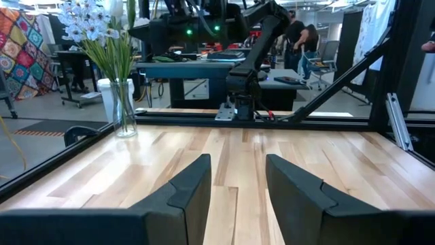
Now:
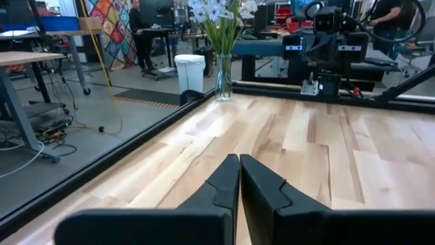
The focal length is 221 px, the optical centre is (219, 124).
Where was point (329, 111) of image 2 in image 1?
[244, 138]
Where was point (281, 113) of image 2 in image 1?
[191, 146]
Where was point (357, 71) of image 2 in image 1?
[272, 90]
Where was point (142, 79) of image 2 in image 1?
[61, 108]
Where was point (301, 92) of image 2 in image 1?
[216, 118]
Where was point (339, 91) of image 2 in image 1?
[255, 114]
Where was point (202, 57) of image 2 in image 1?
[130, 81]
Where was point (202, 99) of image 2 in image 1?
[94, 137]
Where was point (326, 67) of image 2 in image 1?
[237, 89]
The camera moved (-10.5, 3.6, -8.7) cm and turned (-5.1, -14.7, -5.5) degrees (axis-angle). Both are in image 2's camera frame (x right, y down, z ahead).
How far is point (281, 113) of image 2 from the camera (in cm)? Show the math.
In image 1: (191, 146)
Lens distortion: small
With the camera's turn undone = (191, 146) rotated by (5.1, 14.7, 5.5) degrees = (247, 126)
Disparity in x = 247 - 281 = -34 px
Pixels from centre = 247 - 219 = 28 px
Depth = (focal length * move right - pixels from centre * move ahead) / disparity = (221 * (-10.5) - 28 * (-8.7)) / (-34) = (-2320.5 - (-243.6)) / (-34) = -2076.9 / (-34) = 61.1 cm
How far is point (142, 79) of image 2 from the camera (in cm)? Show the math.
In image 1: (61, 108)
Lens distortion: small
With the camera's turn undone = (61, 108) rotated by (5.1, 14.7, 5.5) degrees = (136, 81)
Disparity in x = 136 - 142 = -6 px, too small to triangulate
Depth: about 436.6 cm
